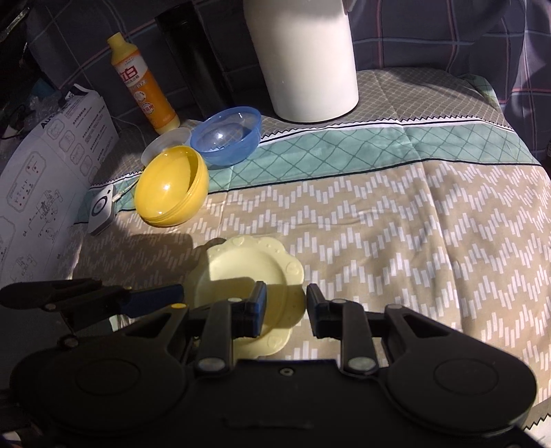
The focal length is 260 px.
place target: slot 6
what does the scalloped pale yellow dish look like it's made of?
plastic or glazed ceramic

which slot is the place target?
slot 6

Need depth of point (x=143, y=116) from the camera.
About 503 millimeters.

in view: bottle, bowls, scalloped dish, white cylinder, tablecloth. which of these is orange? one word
bottle

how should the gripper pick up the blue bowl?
Grip it gently by the rim and keep clear of the containers next to it.

